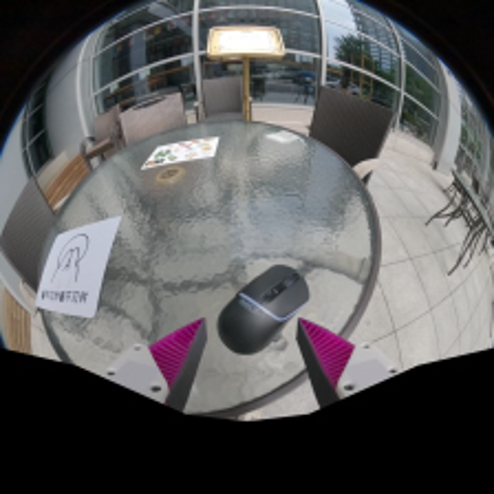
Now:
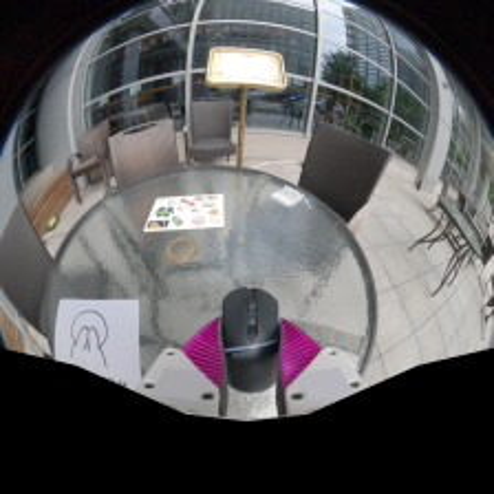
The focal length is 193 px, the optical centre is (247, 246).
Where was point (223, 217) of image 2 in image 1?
[216, 150]
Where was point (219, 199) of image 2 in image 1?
[214, 140]
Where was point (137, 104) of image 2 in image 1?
[149, 88]
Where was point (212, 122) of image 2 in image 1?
[223, 97]
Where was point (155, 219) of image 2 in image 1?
[153, 160]
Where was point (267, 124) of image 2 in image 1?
[280, 99]
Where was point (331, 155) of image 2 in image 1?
[337, 116]
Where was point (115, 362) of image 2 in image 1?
[85, 274]
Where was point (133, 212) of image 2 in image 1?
[135, 159]
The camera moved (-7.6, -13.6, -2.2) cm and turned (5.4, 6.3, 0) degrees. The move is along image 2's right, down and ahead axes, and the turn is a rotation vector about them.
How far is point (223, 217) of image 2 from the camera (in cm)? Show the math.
In image 1: (216, 150)
Lens distortion: too large to triangulate
Depth ≈ 50.6 cm
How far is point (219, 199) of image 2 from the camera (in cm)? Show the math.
In image 1: (214, 140)
Lens distortion: too large to triangulate
Depth ≈ 56.3 cm
